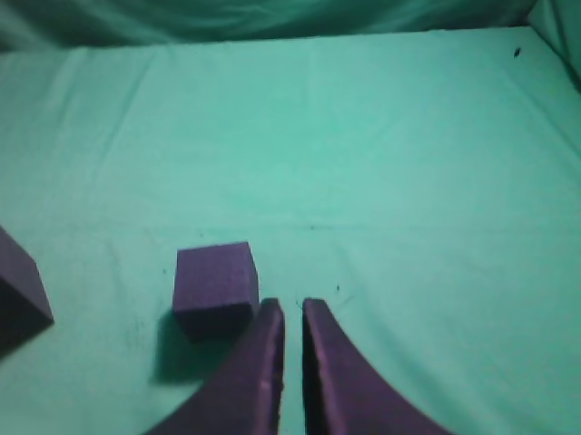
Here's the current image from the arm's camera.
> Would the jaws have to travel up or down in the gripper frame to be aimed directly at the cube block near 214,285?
down
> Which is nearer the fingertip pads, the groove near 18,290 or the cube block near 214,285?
the cube block
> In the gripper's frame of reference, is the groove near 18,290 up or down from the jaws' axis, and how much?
down by 12.0 cm
